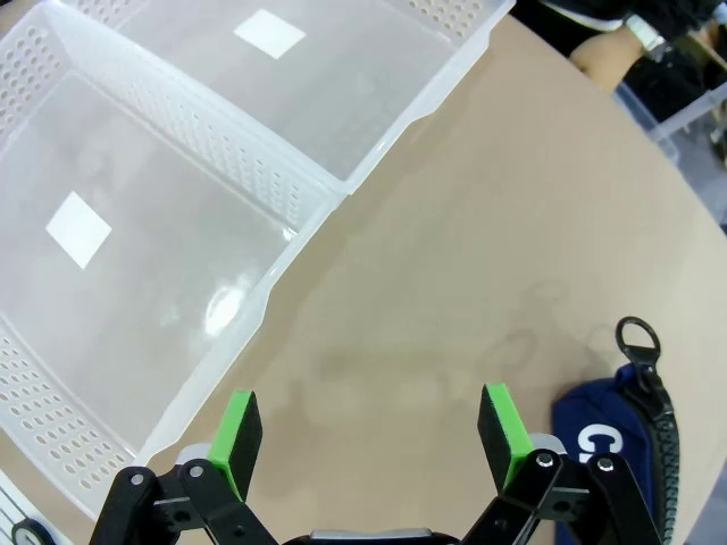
The distance between the lens and the spot at pixel 528,64 is 321 millimetres.
Between the spot at pixel 192,118 and the spot at pixel 273,240, the more distant from the lens is the spot at pixel 273,240.
The navy pouch at 627,422 sits 215 millimetres from the camera.
From where the picture was taken, the spot at pixel 688,112 is about 1184 millimetres away.
Checking the spot at pixel 189,107 against the spot at pixel 436,378, the farther from the camera turns out to be the spot at pixel 436,378.
In camera coordinates, the spot at pixel 78,430 has a depth of 204 millimetres.
